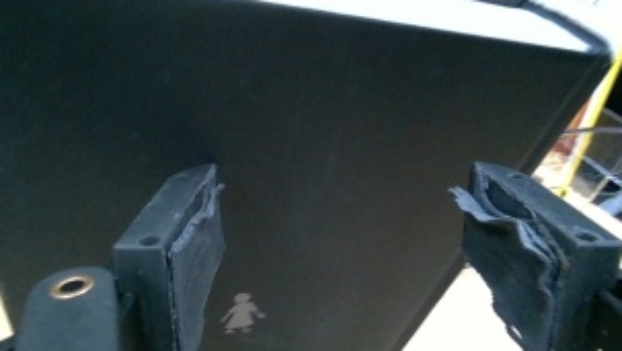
Prompt: Is point x=372, y=232 or is point x=333, y=333 the farther one from the camera?
Response: Point x=333, y=333.

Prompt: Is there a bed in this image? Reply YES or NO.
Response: NO.

Prompt: Tell me if the cover at x=282, y=152 is nearer to the camera than 200 mm. Reply YES or NO.
Response: YES.

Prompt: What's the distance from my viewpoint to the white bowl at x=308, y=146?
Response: White bowl not found.

